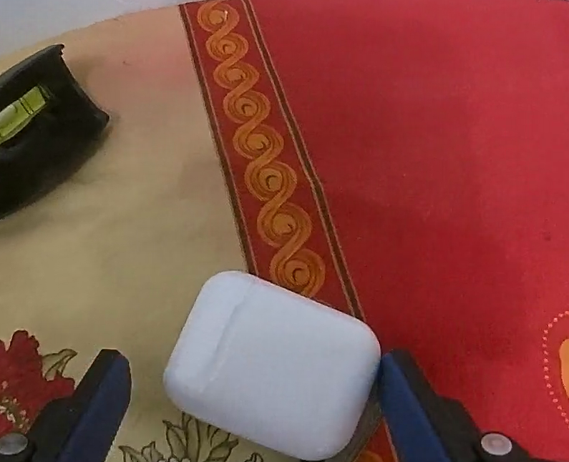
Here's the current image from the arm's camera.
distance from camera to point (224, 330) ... 11 cm
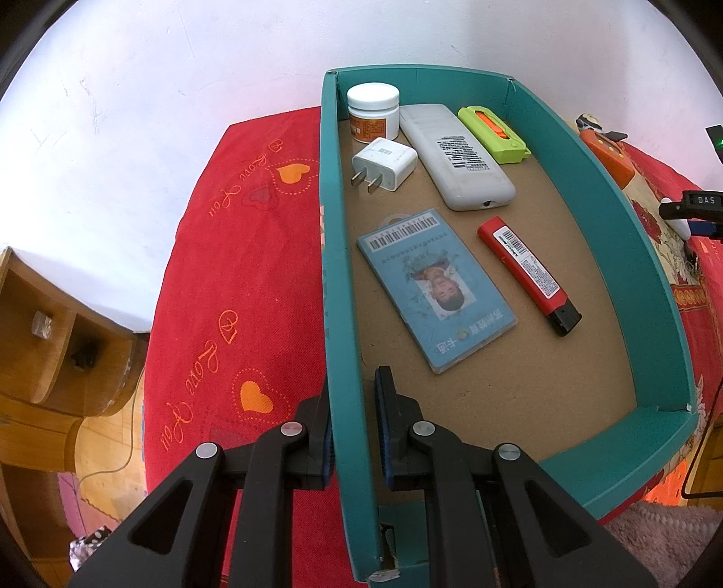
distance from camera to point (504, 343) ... 14 cm
